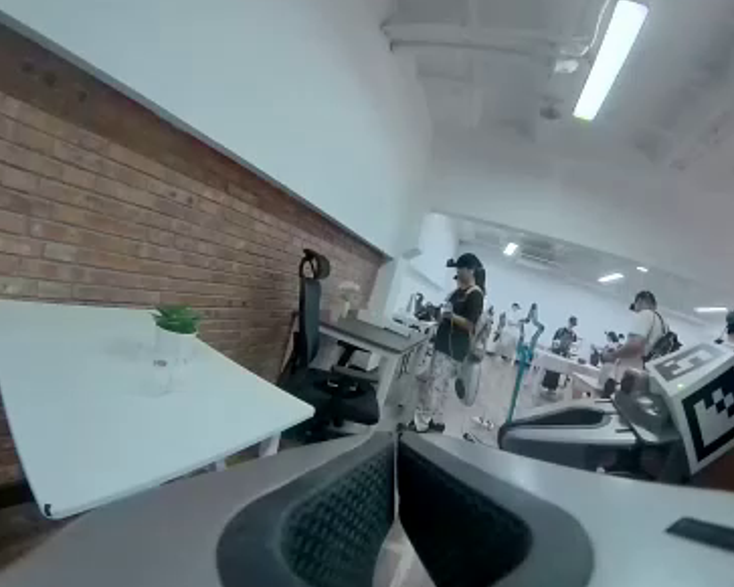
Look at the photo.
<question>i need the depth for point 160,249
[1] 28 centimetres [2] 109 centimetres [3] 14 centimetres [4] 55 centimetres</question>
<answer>2</answer>
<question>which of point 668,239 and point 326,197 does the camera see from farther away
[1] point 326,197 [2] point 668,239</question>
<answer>2</answer>
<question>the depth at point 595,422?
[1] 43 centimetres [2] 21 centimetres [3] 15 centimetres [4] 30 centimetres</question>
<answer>2</answer>
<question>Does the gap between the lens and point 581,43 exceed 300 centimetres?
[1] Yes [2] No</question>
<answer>2</answer>
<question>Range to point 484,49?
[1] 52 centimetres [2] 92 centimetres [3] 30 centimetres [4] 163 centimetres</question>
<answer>4</answer>
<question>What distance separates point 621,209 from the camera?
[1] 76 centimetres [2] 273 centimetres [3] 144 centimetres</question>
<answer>2</answer>
